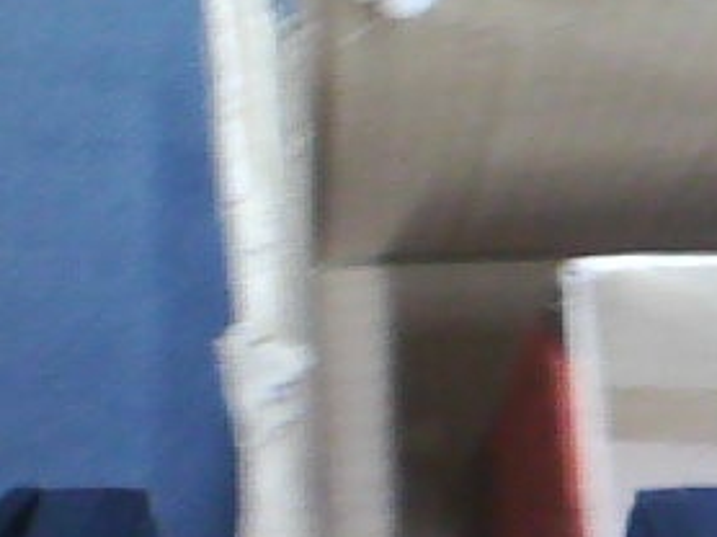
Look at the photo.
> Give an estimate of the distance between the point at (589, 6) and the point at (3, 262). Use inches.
Roughly 8.6 in in a straight line.
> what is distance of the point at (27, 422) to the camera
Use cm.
38.1 cm, roughly.
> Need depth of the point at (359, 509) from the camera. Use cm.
The point at (359, 509) sits about 36.5 cm away.
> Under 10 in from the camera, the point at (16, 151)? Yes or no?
no
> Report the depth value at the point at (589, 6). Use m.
Maybe 0.256 m.
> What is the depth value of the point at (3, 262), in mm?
The depth is 398 mm.
